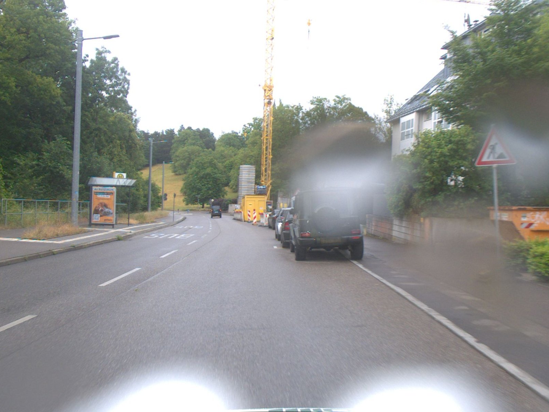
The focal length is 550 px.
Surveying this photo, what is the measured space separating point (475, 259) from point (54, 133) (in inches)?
1531

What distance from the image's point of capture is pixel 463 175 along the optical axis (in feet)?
62.9

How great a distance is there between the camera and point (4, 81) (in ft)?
116

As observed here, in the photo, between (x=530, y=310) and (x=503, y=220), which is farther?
(x=503, y=220)

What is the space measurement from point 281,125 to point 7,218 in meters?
52.8

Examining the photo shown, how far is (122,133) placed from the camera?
50517mm

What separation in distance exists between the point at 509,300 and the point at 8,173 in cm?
3147

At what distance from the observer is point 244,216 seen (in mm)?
65564

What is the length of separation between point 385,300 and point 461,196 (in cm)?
1024

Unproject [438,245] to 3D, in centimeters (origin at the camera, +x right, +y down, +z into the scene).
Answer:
(534, 124, 1798)

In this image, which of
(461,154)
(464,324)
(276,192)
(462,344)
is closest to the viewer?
(462,344)

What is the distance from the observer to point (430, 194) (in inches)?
715

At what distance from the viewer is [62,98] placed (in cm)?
4369

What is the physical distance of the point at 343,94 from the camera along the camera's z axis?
78648 mm

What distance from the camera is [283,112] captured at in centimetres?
7854

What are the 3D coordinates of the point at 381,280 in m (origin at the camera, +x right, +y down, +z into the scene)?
(2.21, 1.47, 11.46)

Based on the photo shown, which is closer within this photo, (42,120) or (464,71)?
(464,71)

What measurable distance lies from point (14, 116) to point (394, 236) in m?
29.9

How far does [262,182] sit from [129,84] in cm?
2634

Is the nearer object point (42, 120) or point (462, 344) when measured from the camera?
point (462, 344)

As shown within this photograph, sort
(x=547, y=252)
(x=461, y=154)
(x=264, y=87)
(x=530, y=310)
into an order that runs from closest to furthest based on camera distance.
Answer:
(x=530, y=310) → (x=547, y=252) → (x=461, y=154) → (x=264, y=87)

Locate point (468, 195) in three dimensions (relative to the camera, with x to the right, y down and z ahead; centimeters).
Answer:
(690, -35, 1958)

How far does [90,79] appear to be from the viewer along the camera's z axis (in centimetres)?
4609
